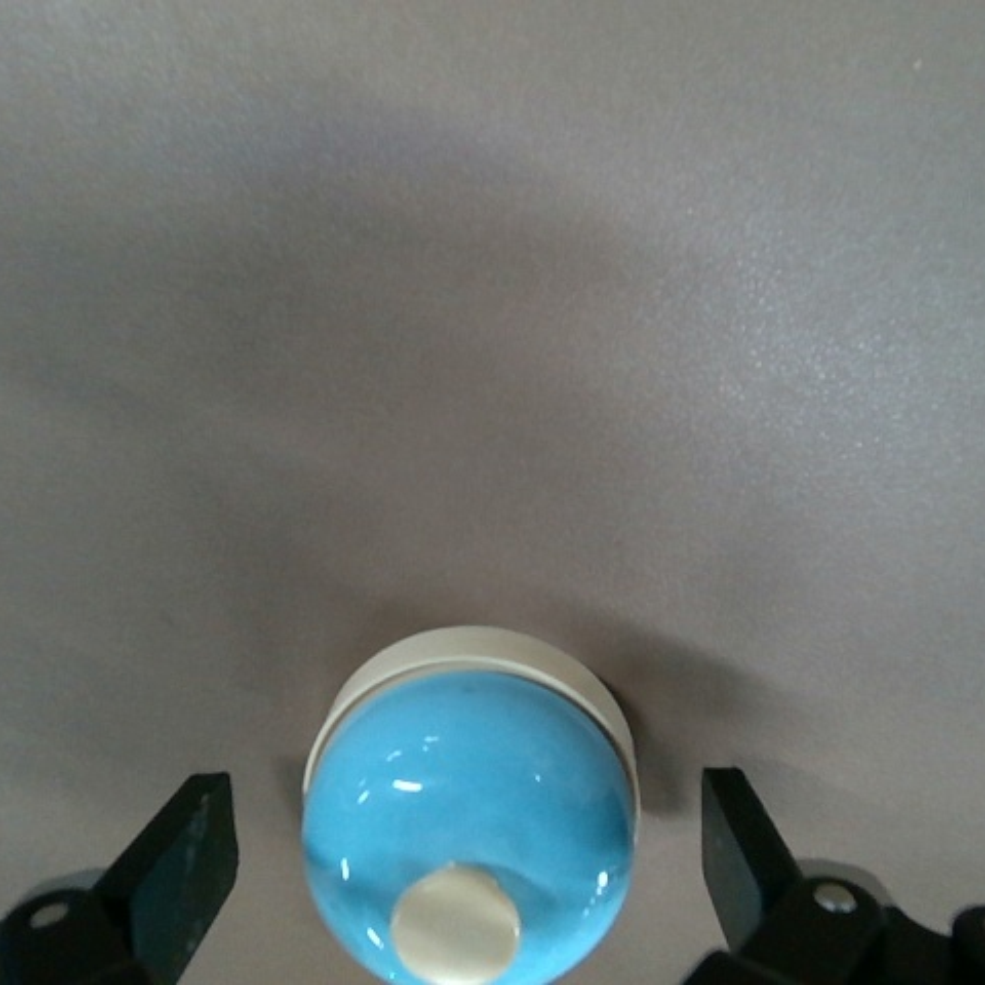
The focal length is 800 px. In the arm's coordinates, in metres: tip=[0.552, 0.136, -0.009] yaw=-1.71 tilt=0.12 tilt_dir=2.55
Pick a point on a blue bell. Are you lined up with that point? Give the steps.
Blue bell: at (468, 811)
Going straight down, the gripper lands at: (467, 784)
Offset right in the picture ≈ 0.005 m
Offset up in the picture ≈ 0.022 m (as if seen from straight overhead; perspective puts the point's pixel below the landing spot)
Picture right, in the arm's axes = (cos(yaw), sin(yaw)) = (cos(-1.71), sin(-1.71)) = (-0.139, -0.990)
Picture up, in the arm's axes = (-sin(yaw), cos(yaw)) = (0.990, -0.139)
Move = offset right × picture right + offset up × picture up = 0.005 × (-0.139, -0.990) + 0.022 × (0.990, -0.139) = (0.021, -0.008) m
Goal = tip + move = (0.552, 0.136) + (0.021, -0.008) = (0.573, 0.128) m
Length of the move = √(0.021² + (-0.008)²) = 0.022 m
Lined up (within 0.02 m)? 0.022 ≥ 0.02, so no
